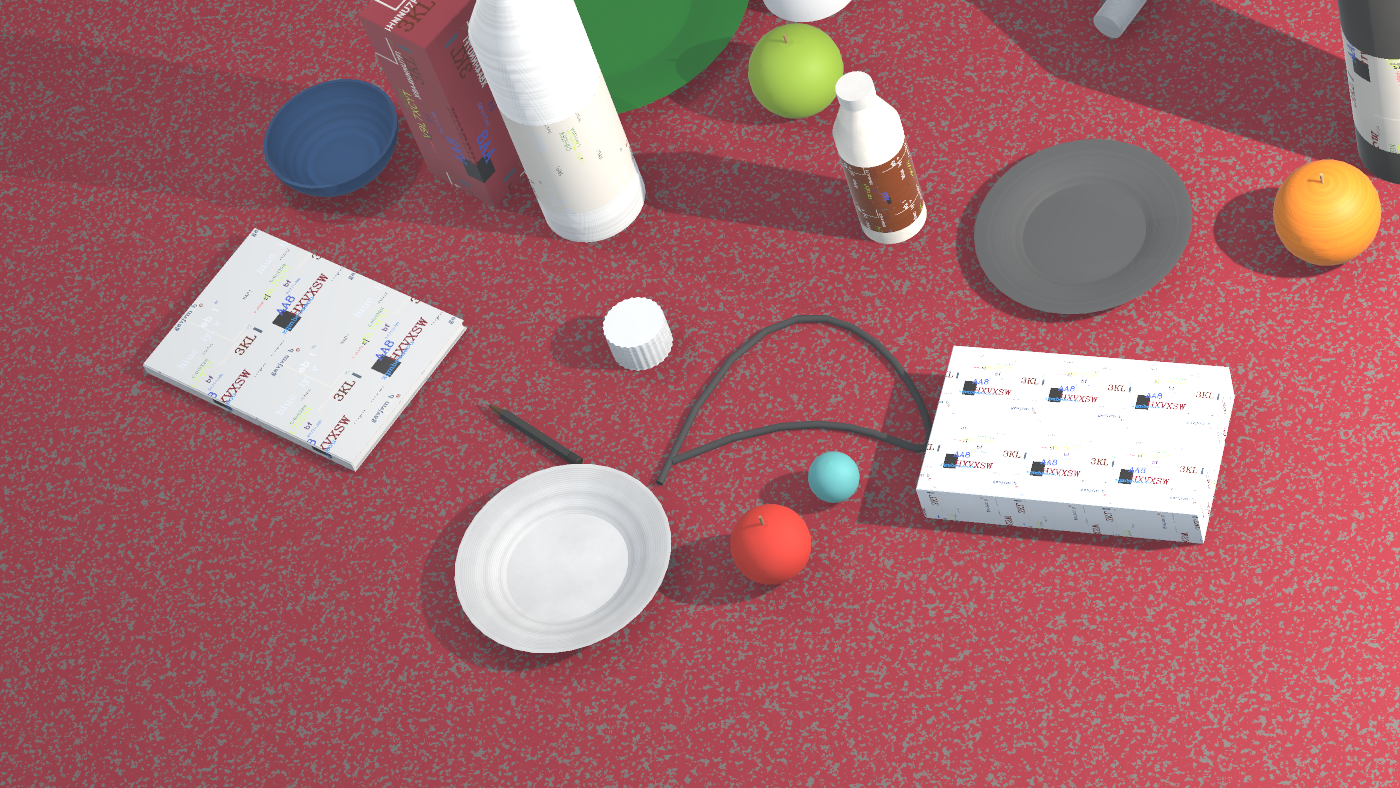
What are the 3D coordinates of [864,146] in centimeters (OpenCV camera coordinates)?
(12.9, -19.5, 293.1)

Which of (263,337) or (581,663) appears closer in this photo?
(581,663)

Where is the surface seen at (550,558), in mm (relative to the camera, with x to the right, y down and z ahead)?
(-117, 129, 2919)

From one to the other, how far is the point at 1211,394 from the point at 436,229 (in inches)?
27.76

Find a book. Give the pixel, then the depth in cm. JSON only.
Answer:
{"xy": [305, 348], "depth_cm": 308.9}

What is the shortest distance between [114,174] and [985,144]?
77.5 centimetres

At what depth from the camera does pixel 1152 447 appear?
280.6 cm

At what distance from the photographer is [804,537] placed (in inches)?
111.54

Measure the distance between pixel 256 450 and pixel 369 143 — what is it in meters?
0.318

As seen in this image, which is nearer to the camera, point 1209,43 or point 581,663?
point 581,663

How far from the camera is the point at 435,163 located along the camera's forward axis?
315.9cm

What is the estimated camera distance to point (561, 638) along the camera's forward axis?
2862 mm

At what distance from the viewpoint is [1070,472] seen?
2.810 m

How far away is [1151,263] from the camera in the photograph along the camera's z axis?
294.3 cm

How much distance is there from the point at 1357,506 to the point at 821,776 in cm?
44.9

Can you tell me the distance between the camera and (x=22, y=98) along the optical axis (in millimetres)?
3348

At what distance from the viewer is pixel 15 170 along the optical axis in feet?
10.820

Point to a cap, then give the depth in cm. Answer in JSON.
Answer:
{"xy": [637, 333], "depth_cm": 299.3}

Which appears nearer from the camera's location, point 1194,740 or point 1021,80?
point 1194,740
